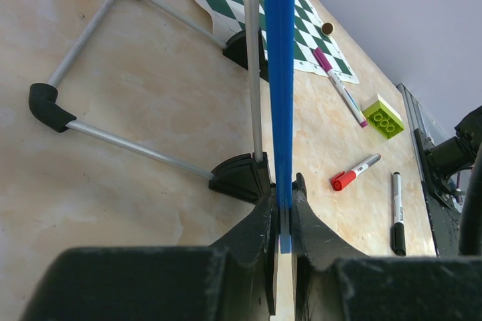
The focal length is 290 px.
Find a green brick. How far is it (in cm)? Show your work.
Position in the image: (383, 117)
Edges: (366, 101), (398, 132)
Span in pixels = √((398 − 366)² + (132 − 101)²) = 45 px
True span ≈ 7.2 cm
Distance from the camera = focal length × true span / span in pixels = 290 × 7.2 / 45 = 46.4 cm
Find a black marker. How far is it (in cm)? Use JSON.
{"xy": [397, 231], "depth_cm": 32.2}
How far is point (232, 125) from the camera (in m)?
0.236
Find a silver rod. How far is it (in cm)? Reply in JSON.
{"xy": [76, 125], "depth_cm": 15.0}
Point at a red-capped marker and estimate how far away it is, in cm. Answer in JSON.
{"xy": [344, 177], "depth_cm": 29.7}
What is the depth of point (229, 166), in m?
0.187
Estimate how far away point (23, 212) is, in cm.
11.9
